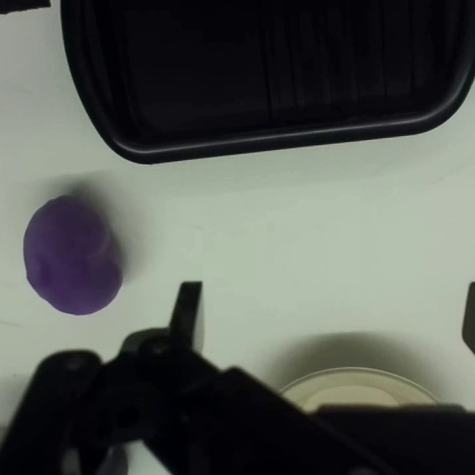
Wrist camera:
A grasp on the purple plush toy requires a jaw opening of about 62 mm.
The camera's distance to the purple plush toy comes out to 338 mm.
